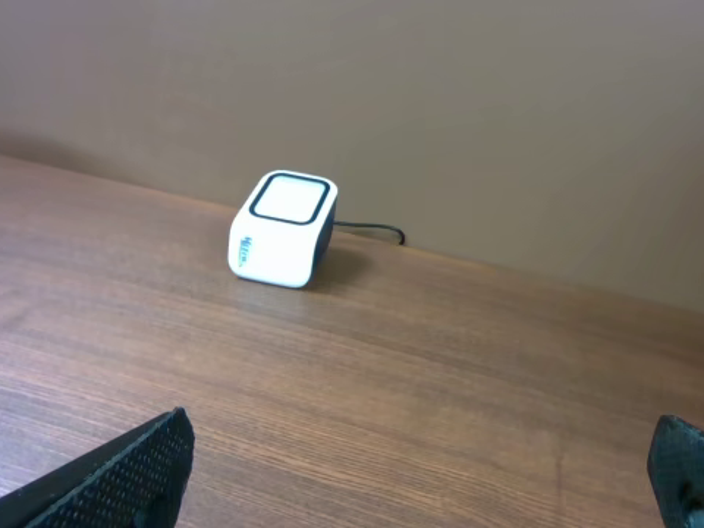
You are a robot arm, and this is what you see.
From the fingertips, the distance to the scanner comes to 416 mm.
